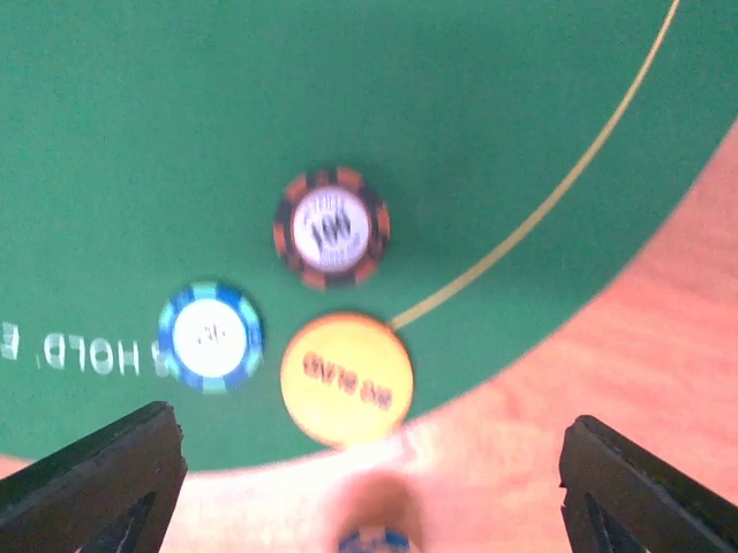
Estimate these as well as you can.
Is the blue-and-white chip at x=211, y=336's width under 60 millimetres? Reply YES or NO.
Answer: YES
